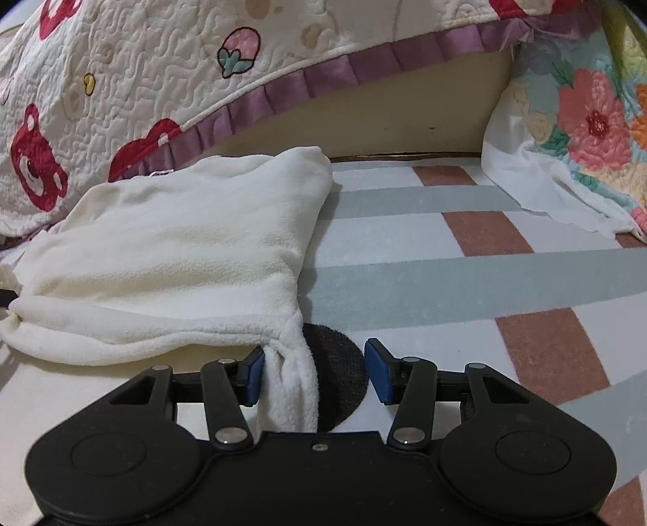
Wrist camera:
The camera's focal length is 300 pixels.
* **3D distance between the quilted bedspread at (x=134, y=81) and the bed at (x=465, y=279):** 52.3 cm
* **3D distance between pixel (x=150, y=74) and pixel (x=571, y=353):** 58.3 cm
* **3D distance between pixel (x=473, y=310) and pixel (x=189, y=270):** 17.9 cm
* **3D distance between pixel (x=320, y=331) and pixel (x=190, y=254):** 9.3 cm
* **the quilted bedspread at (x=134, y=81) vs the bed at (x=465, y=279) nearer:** The bed
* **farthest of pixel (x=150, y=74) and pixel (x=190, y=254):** Pixel (x=150, y=74)
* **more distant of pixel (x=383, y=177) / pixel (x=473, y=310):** Pixel (x=383, y=177)
